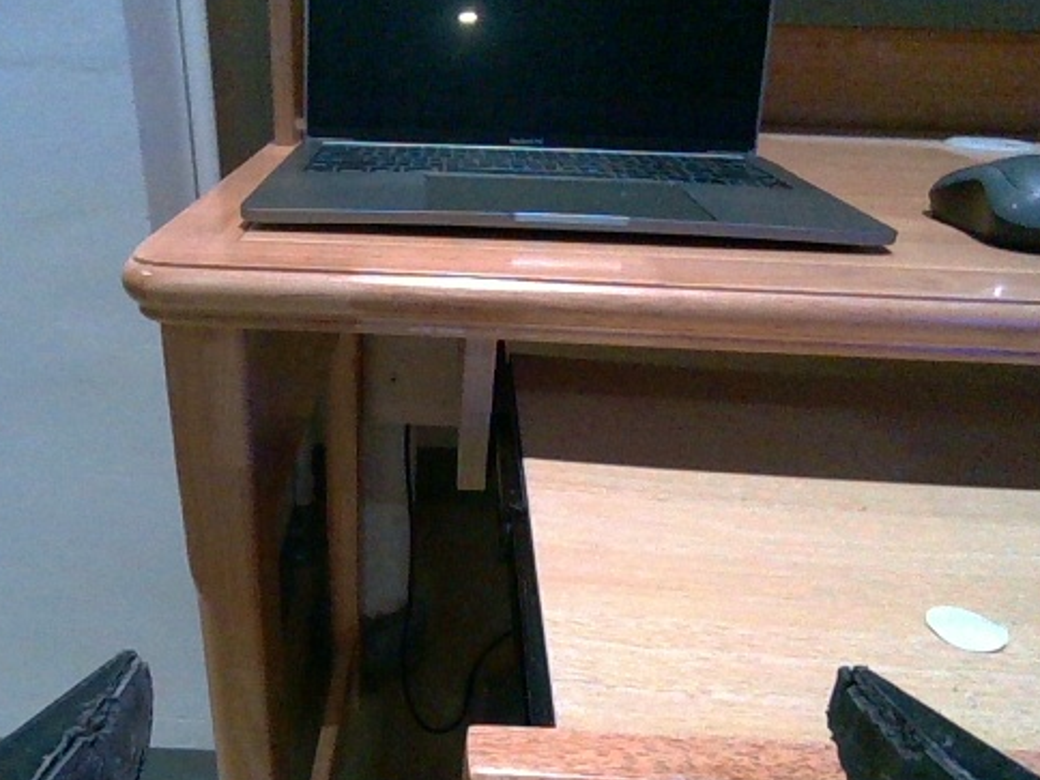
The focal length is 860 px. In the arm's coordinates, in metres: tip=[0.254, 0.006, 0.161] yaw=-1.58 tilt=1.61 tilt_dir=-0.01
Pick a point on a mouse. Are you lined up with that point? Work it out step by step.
Mouse: at (1023, 198)
Spot straight below the gripper: below the picture
Gap right in the picture: about 0.273 m
Gap up in the picture: about 0.333 m
Picture right, in the arm's axes = (cos(yaw), sin(yaw)) = (cos(-1.58), sin(-1.58)) = (-0.009, -1.000)
Picture up, in the arm's axes = (-sin(yaw), cos(yaw)) = (1.000, -0.009)
Move = gap right * picture right + gap up * picture up = 0.273 * (-0.009, -1.000) + 0.333 * (1.000, -0.009) = (0.331, -0.276) m
Target = tip + move = (0.254, 0.006) + (0.331, -0.276) = (0.585, -0.270) m
Distance to move = sqrt(0.331^2 + (-0.276)^2) = 0.431 m
Lined up (within 0.02 m)? 0.431 >= 0.02, so no
